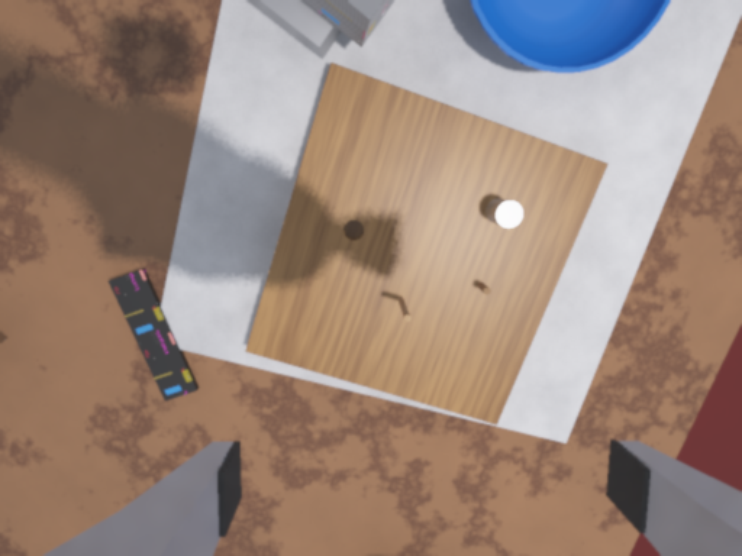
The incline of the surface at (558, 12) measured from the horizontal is 0 degrees.
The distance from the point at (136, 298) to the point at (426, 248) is 205 mm.
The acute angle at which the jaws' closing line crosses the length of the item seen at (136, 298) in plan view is 71 degrees.
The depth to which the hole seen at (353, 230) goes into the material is 9 mm.
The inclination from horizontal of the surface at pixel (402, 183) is 0 degrees.
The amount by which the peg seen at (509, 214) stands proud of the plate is 24 mm.
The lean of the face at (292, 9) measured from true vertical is 90 degrees.
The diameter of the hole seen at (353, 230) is 14 mm.
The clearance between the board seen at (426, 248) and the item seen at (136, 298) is 48 mm.
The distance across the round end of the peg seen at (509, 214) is 17 mm.
